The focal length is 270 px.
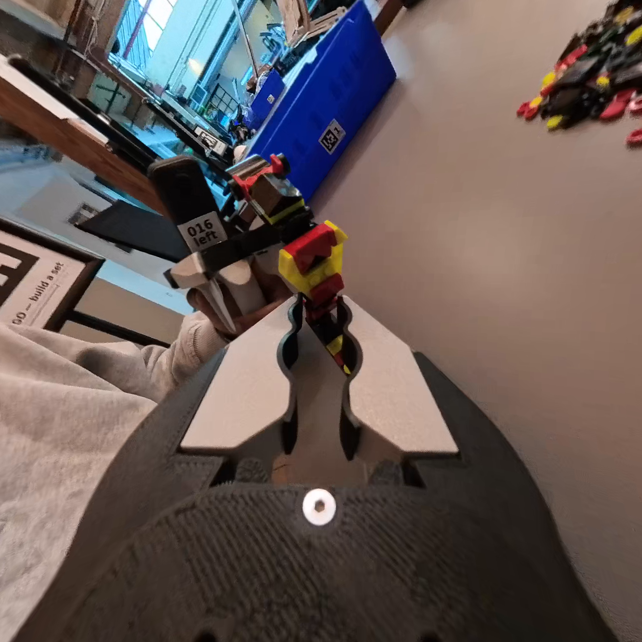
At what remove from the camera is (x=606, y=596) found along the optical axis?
86mm

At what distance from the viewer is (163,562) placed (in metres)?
0.04

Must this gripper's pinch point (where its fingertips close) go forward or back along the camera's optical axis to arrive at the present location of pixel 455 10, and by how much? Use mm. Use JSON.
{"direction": "forward", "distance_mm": 217}

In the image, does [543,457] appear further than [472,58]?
No

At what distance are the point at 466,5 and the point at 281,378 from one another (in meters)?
0.55

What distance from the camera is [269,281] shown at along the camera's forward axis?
0.26m

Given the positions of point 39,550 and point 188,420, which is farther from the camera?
point 39,550

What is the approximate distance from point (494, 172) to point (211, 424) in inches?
9.49

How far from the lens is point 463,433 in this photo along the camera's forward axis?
0.07m

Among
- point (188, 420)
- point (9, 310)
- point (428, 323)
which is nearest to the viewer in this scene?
point (188, 420)

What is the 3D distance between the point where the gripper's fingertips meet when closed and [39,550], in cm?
24.8

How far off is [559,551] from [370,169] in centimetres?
38.2

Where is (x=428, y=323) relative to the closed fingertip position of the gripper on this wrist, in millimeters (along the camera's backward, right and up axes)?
(-28, 72, -16)

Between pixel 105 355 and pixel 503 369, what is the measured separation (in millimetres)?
418

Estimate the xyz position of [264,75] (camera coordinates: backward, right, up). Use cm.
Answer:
(-167.3, -35.0, 152.7)

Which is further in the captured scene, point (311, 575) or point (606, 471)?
point (606, 471)

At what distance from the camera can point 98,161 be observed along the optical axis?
1.48m

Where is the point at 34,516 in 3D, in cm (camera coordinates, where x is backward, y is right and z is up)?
(-18.6, -19.8, -13.5)

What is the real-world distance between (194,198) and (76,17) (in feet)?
21.50

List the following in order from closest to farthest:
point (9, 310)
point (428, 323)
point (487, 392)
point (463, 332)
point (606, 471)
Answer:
point (606, 471)
point (487, 392)
point (463, 332)
point (428, 323)
point (9, 310)

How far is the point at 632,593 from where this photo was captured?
3.26 inches

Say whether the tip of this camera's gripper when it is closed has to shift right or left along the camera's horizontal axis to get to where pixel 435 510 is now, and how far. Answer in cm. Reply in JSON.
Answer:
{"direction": "right", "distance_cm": 2.1}

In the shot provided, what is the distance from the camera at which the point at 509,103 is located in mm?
215

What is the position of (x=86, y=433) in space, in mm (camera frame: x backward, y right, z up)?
(-239, -207, -99)

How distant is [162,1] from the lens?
4271 millimetres

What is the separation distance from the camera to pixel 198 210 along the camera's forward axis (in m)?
0.25

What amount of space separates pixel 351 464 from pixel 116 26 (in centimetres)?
686.8
